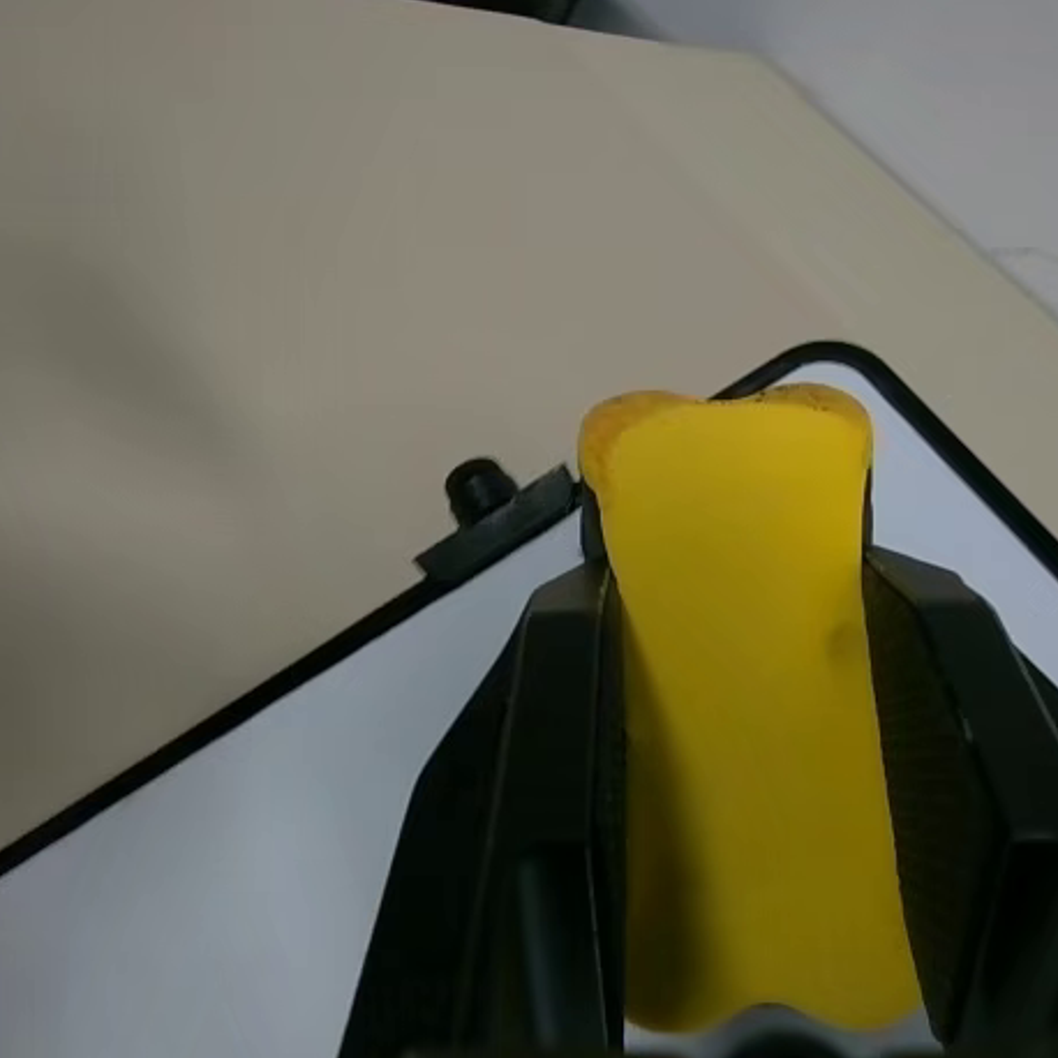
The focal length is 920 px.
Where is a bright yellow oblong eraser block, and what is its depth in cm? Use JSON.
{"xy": [749, 694], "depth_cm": 9.3}
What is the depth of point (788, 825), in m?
0.090
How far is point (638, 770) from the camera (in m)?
0.092
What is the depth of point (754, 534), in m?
0.098
